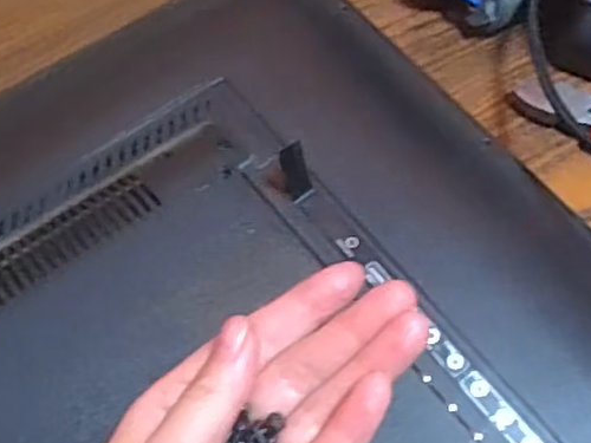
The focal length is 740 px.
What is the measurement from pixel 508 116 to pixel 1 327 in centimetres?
26.7

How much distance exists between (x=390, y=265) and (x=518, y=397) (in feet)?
0.241

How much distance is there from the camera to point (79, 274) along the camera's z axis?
10.95 inches

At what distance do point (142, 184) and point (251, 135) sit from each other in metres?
0.054

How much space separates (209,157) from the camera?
0.305m

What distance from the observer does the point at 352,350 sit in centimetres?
21.0

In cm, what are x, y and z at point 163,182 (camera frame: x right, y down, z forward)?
(-5.1, -1.4, 29.8)

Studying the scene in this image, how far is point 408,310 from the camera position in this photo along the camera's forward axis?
0.682 ft

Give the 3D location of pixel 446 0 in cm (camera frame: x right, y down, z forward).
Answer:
(8.4, -12.1, 42.7)

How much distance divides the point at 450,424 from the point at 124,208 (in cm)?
14.7

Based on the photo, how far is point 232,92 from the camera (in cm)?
34.6

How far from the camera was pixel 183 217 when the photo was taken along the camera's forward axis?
287mm

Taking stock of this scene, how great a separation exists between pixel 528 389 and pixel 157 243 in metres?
0.151

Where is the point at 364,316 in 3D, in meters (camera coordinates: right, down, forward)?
(0.020, 0.027, 0.210)

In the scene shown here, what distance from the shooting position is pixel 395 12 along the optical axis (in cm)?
42.8

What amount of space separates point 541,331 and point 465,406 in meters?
0.048

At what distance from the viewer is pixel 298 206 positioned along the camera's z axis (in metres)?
0.308

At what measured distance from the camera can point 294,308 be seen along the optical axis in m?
0.221
